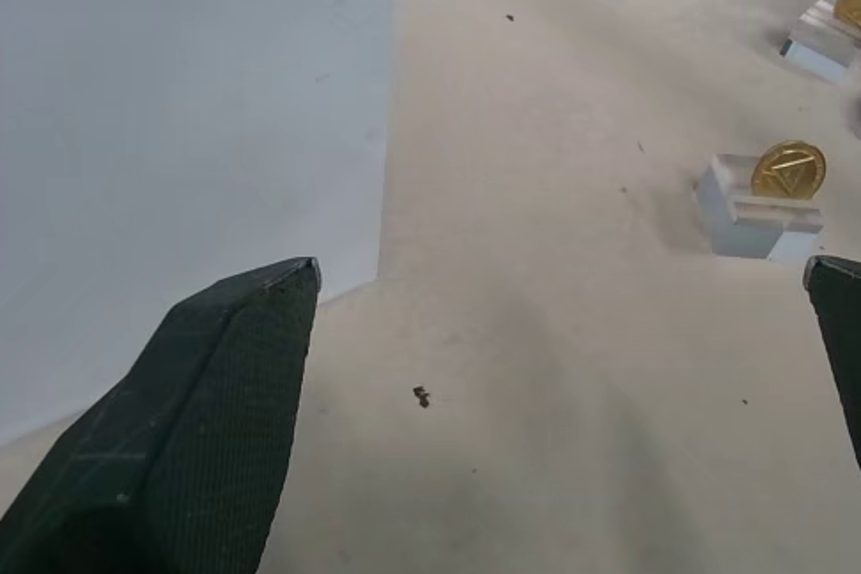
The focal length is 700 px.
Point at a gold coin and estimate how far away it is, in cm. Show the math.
Position in the image: (792, 167)
Edge pixels: (753, 170), (824, 170)
Apparent span = 824 - 753 = 71 px
Actual span: about 2.1 cm
Depth = focal length * actual span / apparent span = 700 * 2.1 / 71 = 20.7 cm
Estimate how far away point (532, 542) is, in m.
0.150
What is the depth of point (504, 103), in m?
0.256
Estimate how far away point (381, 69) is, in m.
0.142
